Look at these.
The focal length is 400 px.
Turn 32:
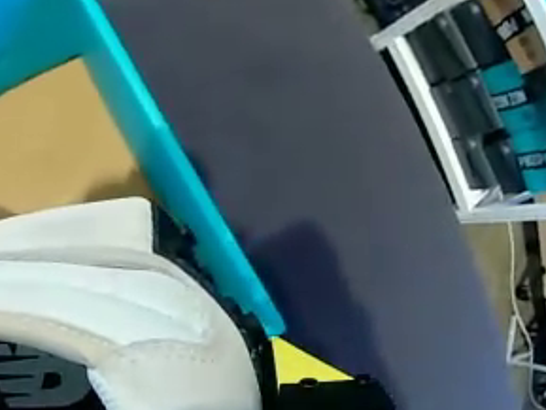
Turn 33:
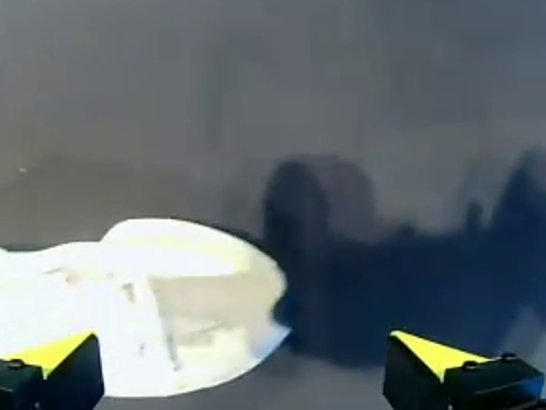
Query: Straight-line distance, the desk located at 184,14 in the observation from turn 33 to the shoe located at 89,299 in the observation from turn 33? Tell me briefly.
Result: Estimated: 20.0 centimeters.
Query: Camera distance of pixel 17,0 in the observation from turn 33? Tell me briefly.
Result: Close to 25.2 centimeters.
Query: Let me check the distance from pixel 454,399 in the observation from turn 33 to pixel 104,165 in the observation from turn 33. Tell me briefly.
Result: Best guess: 24.7 centimeters.
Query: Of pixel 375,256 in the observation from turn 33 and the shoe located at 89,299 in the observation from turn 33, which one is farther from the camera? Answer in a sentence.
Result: I think pixel 375,256 in the observation from turn 33.
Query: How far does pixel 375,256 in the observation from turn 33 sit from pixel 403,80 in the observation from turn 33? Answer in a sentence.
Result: The distance is about 12.2 centimeters.
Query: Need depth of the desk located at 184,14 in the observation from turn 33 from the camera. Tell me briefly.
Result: Approximately 25.5 centimeters.
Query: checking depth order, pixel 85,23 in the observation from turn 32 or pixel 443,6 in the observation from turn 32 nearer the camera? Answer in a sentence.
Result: It's pixel 85,23 in the observation from turn 32.
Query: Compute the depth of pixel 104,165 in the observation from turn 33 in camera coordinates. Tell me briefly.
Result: Looks like 25.4 centimeters.
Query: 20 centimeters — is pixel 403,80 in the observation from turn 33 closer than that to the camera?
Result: Nope
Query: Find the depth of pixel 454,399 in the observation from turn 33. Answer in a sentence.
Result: I'd say 7.3 centimeters.
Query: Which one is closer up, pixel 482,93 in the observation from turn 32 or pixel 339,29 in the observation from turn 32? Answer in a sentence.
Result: That's pixel 339,29 in the observation from turn 32.
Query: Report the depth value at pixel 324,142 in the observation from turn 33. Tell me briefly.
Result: Around 25.6 centimeters.
